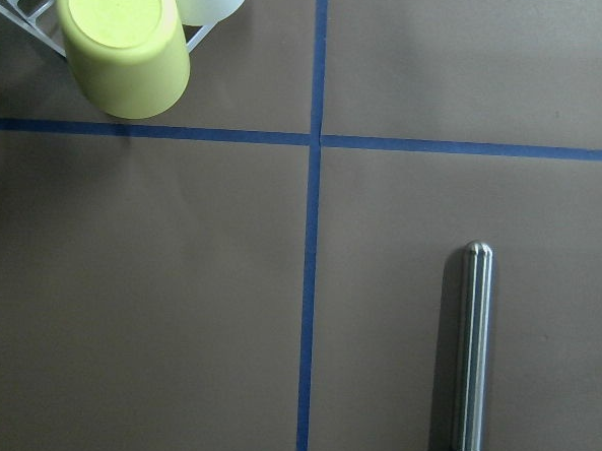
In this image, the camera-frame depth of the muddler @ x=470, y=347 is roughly 38.8 centimeters.
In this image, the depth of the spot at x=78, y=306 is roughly 38.5 centimeters.
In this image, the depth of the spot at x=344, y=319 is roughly 39.8 centimeters.
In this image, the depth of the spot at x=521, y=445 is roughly 40.9 centimeters.
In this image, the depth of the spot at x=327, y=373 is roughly 39.8 centimeters.
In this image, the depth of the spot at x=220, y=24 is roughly 38.5 centimeters.
